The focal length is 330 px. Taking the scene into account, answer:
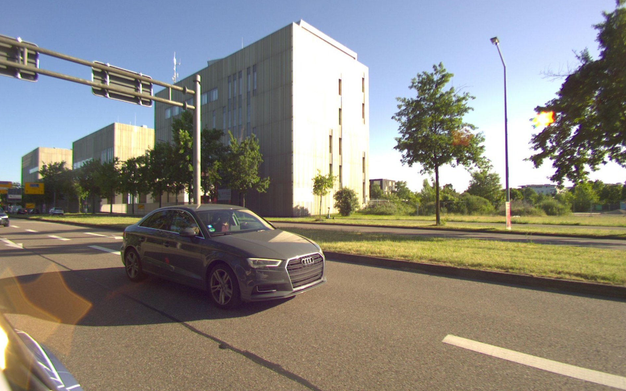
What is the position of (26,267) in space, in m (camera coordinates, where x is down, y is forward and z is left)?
(1.65, 7.60, 6.74)

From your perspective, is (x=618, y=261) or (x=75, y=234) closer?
(x=618, y=261)

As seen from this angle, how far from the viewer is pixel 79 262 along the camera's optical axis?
8225mm

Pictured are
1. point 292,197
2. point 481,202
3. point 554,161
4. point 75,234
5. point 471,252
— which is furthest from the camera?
point 481,202

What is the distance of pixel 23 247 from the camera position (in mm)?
11474

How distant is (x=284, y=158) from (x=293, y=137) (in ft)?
9.29

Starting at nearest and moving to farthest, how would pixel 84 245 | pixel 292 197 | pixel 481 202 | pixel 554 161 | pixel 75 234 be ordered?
pixel 84 245
pixel 75 234
pixel 554 161
pixel 292 197
pixel 481 202

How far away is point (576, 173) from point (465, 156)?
579cm

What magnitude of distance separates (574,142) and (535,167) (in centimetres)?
218

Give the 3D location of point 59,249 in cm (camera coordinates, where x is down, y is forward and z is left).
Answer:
(173, 1066, 835)

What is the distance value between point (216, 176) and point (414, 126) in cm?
2373

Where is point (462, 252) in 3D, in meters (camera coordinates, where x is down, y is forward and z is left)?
(1.30, 7.79, -3.50)

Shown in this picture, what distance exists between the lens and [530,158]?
1968 cm

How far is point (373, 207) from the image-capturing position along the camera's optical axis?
52.9 m

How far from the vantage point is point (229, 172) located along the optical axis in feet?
121

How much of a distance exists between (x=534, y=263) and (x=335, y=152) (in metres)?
41.2

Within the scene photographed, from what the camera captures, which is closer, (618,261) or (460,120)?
(618,261)

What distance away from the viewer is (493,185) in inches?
3088

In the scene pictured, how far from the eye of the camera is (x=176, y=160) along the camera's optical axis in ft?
124

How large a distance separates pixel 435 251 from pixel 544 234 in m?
12.8

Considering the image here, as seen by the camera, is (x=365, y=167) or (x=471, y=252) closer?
(x=471, y=252)

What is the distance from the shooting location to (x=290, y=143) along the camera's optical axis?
40.5 metres

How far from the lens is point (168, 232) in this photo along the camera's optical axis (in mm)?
5537
